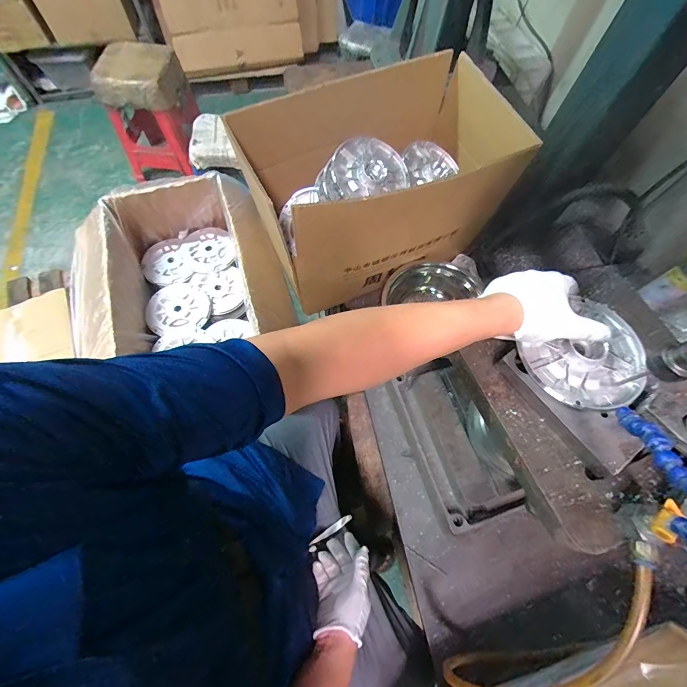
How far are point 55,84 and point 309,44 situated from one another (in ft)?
4.71

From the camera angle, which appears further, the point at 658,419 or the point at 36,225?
the point at 36,225

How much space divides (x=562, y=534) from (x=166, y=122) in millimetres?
1986

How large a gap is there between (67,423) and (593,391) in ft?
1.48

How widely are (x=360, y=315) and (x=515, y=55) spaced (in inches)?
55.10

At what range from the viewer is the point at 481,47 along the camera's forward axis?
0.73m

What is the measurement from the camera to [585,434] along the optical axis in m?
0.35

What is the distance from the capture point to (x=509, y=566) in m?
0.59

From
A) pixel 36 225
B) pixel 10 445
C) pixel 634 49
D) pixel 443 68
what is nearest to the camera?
pixel 10 445

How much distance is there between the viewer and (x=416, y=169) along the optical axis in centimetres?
61.4

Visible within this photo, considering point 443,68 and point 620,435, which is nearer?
point 620,435

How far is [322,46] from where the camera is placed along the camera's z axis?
2.02m

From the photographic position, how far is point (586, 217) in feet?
2.96

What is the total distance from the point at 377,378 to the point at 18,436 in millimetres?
269

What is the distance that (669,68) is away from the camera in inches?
20.38

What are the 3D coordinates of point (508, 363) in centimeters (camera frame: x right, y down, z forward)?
(18.3, 2.2, 37.9)

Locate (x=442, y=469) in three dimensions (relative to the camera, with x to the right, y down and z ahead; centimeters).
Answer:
(17.7, 22.6, 61.1)

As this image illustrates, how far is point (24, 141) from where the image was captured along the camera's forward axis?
6.181ft

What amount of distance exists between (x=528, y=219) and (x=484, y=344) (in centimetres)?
48.3

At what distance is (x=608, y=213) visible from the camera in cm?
88.8

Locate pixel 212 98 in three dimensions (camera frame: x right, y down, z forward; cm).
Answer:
(-75.2, -140.5, 196.0)

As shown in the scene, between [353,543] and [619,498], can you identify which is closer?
[619,498]

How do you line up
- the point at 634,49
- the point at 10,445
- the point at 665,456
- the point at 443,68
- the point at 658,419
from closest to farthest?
the point at 10,445 < the point at 665,456 < the point at 658,419 < the point at 634,49 < the point at 443,68
